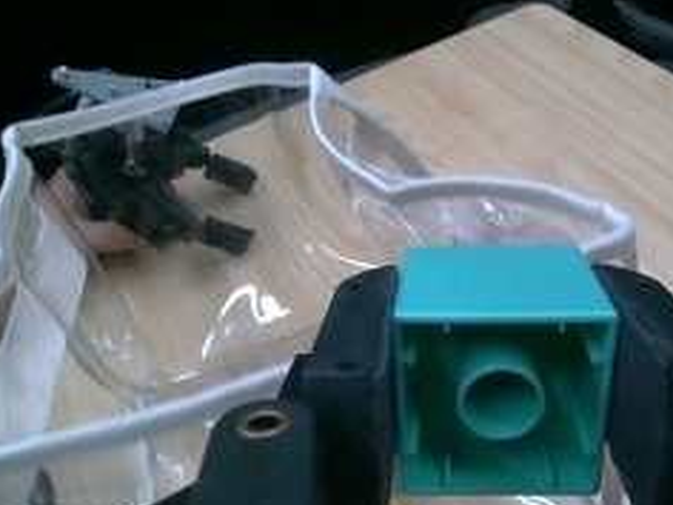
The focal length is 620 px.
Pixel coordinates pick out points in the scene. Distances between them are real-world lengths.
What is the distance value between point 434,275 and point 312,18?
1.486 m

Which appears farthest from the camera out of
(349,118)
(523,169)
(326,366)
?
(523,169)

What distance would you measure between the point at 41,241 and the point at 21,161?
0.037 metres

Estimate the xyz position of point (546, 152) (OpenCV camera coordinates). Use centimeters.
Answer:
(17.9, -8.6, 51.2)

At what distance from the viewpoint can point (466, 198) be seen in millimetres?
224

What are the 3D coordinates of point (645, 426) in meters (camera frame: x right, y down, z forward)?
(0.038, 0.022, 0.071)

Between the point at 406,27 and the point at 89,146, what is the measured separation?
4.178 ft

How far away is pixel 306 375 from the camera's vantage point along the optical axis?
0.072 m

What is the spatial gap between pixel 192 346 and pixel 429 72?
0.358 metres

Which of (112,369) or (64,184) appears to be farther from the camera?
(64,184)

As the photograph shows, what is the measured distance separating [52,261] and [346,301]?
0.831ft

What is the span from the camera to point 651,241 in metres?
0.424

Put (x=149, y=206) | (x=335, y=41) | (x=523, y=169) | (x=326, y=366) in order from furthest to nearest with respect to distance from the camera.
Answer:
1. (x=335, y=41)
2. (x=523, y=169)
3. (x=149, y=206)
4. (x=326, y=366)

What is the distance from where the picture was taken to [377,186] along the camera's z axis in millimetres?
237

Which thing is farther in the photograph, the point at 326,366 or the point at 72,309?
the point at 72,309

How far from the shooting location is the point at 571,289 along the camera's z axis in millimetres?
87

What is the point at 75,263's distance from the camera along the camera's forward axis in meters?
0.318

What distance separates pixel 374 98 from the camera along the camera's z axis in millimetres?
615

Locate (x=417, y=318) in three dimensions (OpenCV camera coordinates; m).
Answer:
(0.011, 0.009, 0.082)

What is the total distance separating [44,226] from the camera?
310 mm

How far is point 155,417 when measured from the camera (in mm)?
172

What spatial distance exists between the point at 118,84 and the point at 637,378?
16.54 inches

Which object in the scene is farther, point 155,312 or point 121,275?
point 121,275
